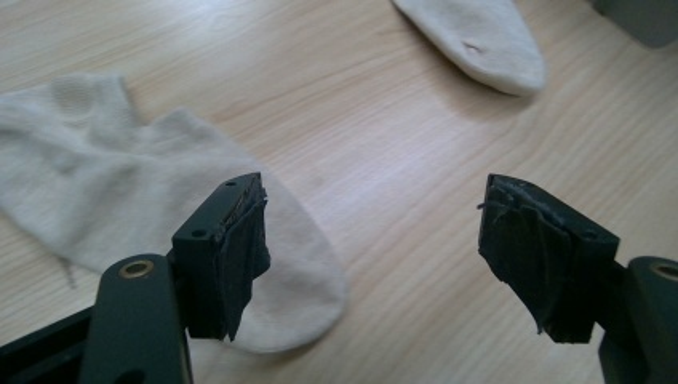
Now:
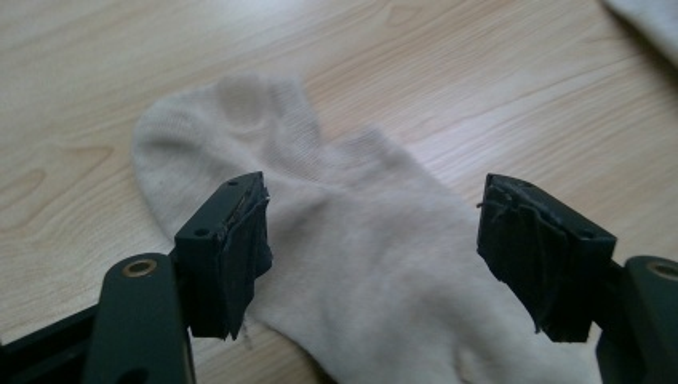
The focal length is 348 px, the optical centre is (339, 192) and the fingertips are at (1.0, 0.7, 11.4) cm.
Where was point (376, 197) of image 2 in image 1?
[180, 161]
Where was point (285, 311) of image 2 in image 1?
[102, 255]
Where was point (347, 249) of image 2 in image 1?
[149, 202]
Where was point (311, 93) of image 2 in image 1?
[140, 88]
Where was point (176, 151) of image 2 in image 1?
[9, 138]
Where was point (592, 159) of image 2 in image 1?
[374, 123]
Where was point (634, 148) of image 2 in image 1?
[409, 112]
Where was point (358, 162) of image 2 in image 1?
[167, 136]
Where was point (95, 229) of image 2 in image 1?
out of view
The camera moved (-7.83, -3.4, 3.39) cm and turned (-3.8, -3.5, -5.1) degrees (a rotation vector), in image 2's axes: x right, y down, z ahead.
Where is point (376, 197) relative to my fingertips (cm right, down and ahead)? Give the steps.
Match in image 1: (180, 161)
Lens distortion: small
With the camera's turn undone = (180, 161) rotated by (3.8, 3.5, 5.1) degrees = (208, 126)
Parallax in x = 208 − 376 = -168 px
Pixels from centre = 208 − 339 = -131 px
Depth = (focal length × move right − pixels from centre × move ahead) / parallax = (348 × (-7.83) − (-131) × 3.39) / (-168) = (-2724.84 − (-444.09)) / (-168) = -2280.75 / (-168) = 13.6 cm
Right of the camera = (x − centre x) × depth / focal length = (376 − 339) × 13.6 / 348 = 1.4 cm
Down from the camera = (y − centre y) × depth / focal length = (197 − 192) × 13.6 / 348 = 0.2 cm
Offset = (right, down, depth) − fingertips = (1.4, 0.2, 13.6) − (1.0, 0.7, 11.4) = (0.4, -0.5, 2.2) cm
Between the fingers? no
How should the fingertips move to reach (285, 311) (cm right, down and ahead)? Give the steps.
Match in image 1: (102, 255)
Lens distortion: small
With the camera's turn undone = (102, 255) rotated by (3.8, 3.5, 5.1) degrees = (130, 210)
Parallax in x = 130 − 285 = -155 px
Pixels from centre = 130 − 339 = -209 px
Depth = (focal length × move right − pixels from centre × move ahead) / parallax = (348 × (-7.83) − (-209) × 3.39) / (-155) = (-2724.84 − (-708.51)) / (-155) = -2016.33 / (-155) = 13.0 cm
Right of the camera = (x − centre x) × depth / focal length = (285 − 339) × 13.0 / 348 = -2.0 cm
Down from the camera = (y − centre y) × depth / focal length = (311 − 192) × 13.0 / 348 = 4.4 cm
Offset = (right, down, depth) − fingertips = (-2.0, 4.4, 13.0) − (1.0, 0.7, 11.4) = (-3.0, 3.7, 1.6) cm
Between the fingers? no
